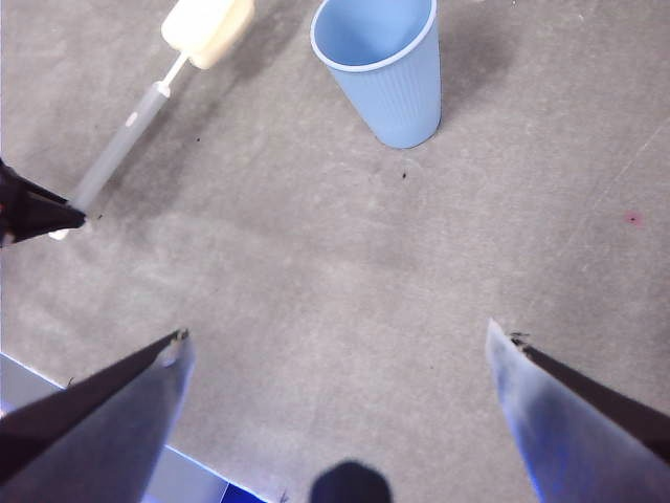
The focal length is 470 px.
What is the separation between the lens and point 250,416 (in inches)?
13.37

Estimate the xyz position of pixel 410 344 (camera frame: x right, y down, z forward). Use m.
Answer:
(0.046, 0.064, 0.321)

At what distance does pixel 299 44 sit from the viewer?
18.30 inches

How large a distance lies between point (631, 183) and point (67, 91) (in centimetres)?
59.3

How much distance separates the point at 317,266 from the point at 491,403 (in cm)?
15.8

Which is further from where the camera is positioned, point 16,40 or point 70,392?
point 16,40

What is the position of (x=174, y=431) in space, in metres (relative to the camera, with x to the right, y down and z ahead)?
(-0.127, 0.136, 0.355)

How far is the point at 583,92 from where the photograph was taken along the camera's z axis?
34.8 centimetres

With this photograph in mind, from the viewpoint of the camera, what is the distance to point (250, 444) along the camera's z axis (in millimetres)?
332

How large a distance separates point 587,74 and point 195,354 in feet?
1.20

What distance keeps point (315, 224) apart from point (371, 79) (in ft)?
0.42

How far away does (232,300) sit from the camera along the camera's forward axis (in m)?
0.38

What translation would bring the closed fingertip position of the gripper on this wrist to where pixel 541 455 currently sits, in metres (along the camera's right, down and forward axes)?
(0.045, 0.021, -0.025)

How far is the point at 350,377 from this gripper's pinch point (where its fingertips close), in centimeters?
20.3

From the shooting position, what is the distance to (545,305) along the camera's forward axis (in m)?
0.30

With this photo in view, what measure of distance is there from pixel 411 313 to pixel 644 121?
0.21 m

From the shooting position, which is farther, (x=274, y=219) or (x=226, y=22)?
(x=226, y=22)

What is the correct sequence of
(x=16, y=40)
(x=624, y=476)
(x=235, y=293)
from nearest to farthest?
(x=624, y=476), (x=235, y=293), (x=16, y=40)

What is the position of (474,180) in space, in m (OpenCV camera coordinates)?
(0.097, -0.051, 0.350)

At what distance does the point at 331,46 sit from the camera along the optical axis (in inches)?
12.73

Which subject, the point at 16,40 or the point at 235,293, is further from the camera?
the point at 16,40

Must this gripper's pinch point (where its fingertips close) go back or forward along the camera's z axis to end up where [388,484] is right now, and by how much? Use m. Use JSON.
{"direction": "forward", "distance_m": 0.140}

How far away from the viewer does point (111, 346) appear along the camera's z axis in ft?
1.32

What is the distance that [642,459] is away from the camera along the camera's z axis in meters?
0.08

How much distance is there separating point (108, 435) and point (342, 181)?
0.31m

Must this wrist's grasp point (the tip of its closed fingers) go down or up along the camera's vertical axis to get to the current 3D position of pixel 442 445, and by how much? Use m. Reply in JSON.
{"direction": "down", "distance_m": 0.095}

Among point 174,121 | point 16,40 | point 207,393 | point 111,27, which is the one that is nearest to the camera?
point 207,393
